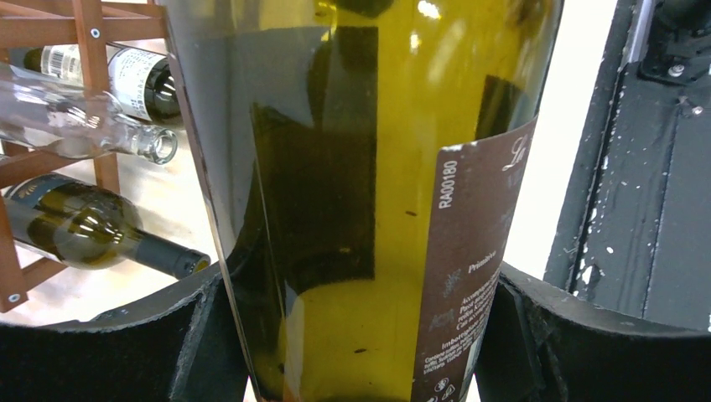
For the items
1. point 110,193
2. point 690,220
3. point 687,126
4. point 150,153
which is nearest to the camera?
point 150,153

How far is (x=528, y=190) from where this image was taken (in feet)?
1.29

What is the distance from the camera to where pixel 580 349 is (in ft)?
0.20

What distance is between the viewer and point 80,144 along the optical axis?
288 mm

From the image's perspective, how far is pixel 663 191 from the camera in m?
0.38

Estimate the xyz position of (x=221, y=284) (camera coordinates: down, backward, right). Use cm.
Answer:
(2.2, -9.4, -3.6)

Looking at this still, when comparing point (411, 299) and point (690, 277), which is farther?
point (690, 277)

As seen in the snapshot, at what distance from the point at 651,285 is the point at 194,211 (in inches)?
19.01

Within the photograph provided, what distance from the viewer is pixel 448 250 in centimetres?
6.4

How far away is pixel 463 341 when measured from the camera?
0.08 m

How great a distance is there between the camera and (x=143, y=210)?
42.2cm

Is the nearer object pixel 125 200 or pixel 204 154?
pixel 204 154

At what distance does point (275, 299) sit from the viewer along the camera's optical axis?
0.230 feet

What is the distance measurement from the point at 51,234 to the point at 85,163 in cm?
10.7

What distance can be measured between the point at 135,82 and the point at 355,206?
37.5cm

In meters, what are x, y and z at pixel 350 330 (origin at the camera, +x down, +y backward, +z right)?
(0.025, -0.070, -0.002)

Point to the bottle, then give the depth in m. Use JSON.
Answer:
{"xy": [369, 167], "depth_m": 0.055}

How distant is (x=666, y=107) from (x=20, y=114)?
633 millimetres
